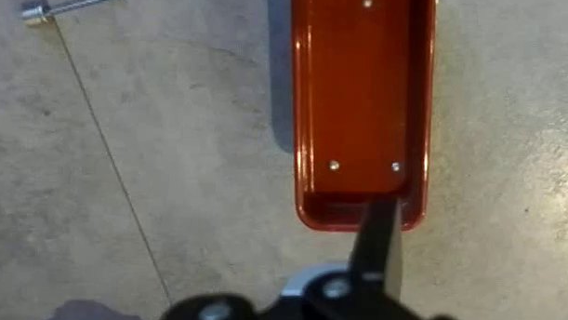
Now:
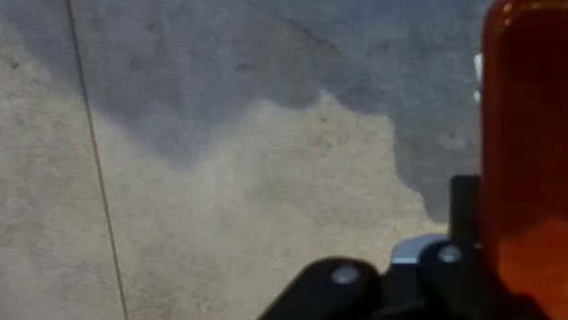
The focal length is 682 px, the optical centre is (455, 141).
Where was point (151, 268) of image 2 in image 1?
[165, 230]
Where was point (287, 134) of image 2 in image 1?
[235, 125]
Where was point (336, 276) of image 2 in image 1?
on the gripper
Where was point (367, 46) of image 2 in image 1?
[274, 57]
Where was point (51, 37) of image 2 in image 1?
[66, 90]
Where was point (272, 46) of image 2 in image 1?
[212, 69]
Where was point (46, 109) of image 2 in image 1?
[74, 137]
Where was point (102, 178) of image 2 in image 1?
[120, 176]
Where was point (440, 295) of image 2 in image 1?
on the gripper
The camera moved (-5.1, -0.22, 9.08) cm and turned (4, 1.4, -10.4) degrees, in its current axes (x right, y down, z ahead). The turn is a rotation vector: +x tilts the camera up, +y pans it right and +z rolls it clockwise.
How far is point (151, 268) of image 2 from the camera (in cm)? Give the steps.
Match in image 1: (165, 230)
Lens distortion: small
With the camera's turn undone = (165, 230) rotated by (-4, -1.4, 10.4) degrees = (127, 223)
Shift in y = 223 − 268 = -45 px
Pixels from centre = 223 − 141 = 82 px
Depth = (focal length × move down − pixels from centre × move ahead) ÷ shift = (682 × (-0.22) − 82 × 9.08) ÷ (-45) = (-150.04 − 744.56) ÷ (-45) = -894.6 ÷ (-45) = 19.9 cm
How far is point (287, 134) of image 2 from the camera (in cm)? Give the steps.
Match in image 1: (235, 125)
Lens distortion: small
With the camera's turn undone = (235, 125) rotated by (-4, -1.4, 10.4) degrees = (219, 131)
Shift in x = 219 − 287 = -68 px
Pixels from centre = 219 − 455 = -236 px
Depth = (focal length × move right − pixels from centre × move ahead) ÷ shift = (682 × (-5.1) − (-236) × 9.08) ÷ (-68) = (-3478.2 − (-2142.88)) ÷ (-68) = -1335.32 ÷ (-68) = 19.6 cm
